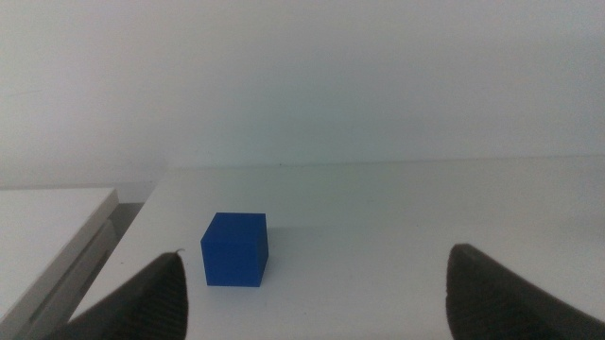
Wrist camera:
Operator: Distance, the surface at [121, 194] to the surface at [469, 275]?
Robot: Approx. 25.7 in
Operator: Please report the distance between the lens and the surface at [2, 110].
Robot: Approx. 23.9 in
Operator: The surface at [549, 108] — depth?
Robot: Approx. 23.8 in
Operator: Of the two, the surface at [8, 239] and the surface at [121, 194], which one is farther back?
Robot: The surface at [121, 194]
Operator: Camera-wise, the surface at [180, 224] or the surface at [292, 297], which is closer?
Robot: The surface at [292, 297]
